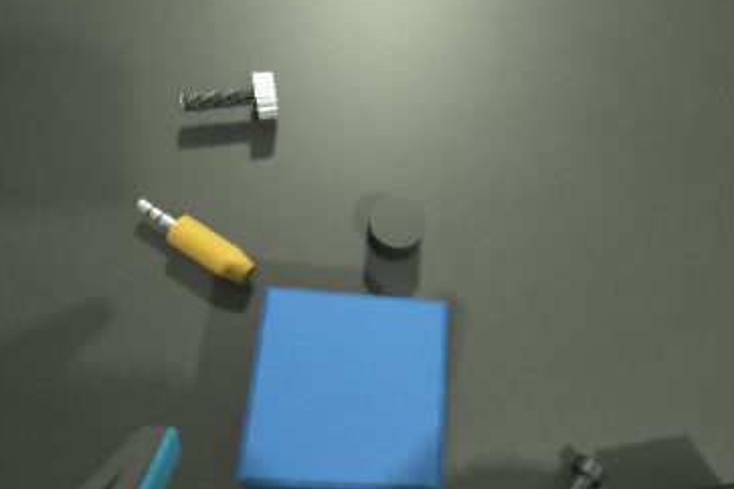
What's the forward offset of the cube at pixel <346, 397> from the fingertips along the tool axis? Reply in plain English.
Measured along the approach axis, the fingertips are short of the cube at pixel <346, 397> by 1.4 inches.
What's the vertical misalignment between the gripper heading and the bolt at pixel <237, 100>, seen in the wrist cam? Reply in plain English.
Measured in the wrist cam image, the bolt at pixel <237, 100>'s vertical distance from the end effector's aim line is 0.7 inches up.
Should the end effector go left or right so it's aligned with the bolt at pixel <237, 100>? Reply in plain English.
The bolt at pixel <237, 100> lies to the gripper's left.
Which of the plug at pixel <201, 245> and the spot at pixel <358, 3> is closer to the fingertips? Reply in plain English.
Out of the spot at pixel <358, 3> and the plug at pixel <201, 245>, the TCP is closer to the plug at pixel <201, 245>.
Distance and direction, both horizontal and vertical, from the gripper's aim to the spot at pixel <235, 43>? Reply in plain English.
The horizontal and vertical correction to target the spot at pixel <235, 43> is 2.9 inches left and 1.2 inches up.
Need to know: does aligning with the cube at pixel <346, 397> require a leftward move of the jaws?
yes
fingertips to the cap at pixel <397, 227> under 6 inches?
yes
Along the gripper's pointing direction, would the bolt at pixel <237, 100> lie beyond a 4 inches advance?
yes
